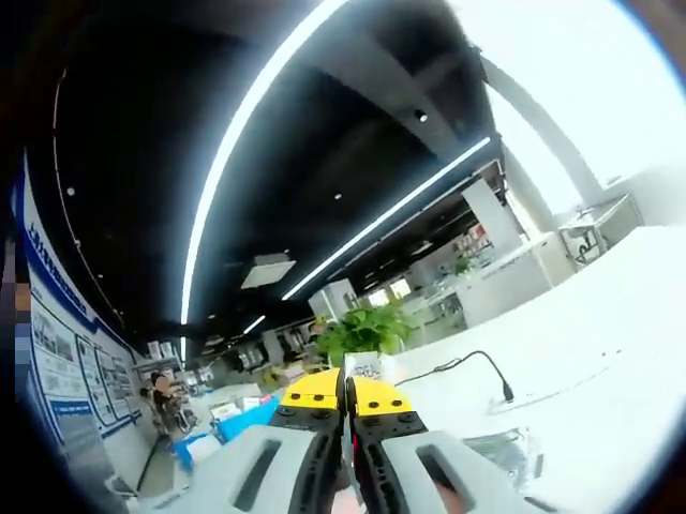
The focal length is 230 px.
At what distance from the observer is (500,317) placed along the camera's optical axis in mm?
762

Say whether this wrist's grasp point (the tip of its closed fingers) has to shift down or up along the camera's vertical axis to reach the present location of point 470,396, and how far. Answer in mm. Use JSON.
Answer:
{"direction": "down", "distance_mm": 233}

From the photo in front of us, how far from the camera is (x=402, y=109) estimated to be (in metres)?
2.109

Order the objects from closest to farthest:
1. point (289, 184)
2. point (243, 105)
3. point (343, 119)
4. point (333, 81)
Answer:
point (243, 105)
point (333, 81)
point (343, 119)
point (289, 184)

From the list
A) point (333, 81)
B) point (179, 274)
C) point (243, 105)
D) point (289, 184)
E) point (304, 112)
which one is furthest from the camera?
point (179, 274)

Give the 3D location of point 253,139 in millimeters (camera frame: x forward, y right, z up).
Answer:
(1793, -1000, 1202)

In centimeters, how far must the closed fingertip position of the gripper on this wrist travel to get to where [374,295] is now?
546.8

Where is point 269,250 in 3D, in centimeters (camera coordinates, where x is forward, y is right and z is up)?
(366.5, -148.6, 23.7)

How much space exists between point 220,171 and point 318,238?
2502 mm

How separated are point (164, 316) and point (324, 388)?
226.77 inches

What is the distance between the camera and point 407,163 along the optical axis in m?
3.084

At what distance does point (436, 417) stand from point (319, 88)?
2317 millimetres

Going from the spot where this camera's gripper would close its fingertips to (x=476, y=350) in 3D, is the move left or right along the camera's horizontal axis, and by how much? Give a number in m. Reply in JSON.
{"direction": "right", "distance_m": 0.366}

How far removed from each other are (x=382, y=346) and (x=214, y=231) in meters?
2.873

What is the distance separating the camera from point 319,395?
8.2 cm

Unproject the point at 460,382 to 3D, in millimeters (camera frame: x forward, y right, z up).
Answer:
(477, 262, -302)

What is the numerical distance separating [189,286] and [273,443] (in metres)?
4.042

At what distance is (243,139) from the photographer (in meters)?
1.736

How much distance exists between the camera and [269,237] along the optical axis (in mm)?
3364

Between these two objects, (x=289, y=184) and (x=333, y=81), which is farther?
(x=289, y=184)

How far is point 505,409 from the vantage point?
27.0 cm

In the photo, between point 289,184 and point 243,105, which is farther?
point 289,184

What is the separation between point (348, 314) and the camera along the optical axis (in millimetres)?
819

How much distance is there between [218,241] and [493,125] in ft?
15.456

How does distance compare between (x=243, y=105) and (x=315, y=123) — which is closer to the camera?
(x=243, y=105)

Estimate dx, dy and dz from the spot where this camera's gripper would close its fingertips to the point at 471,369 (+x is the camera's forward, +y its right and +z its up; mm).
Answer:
(384, 297, -232)

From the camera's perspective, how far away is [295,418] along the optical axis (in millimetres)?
64
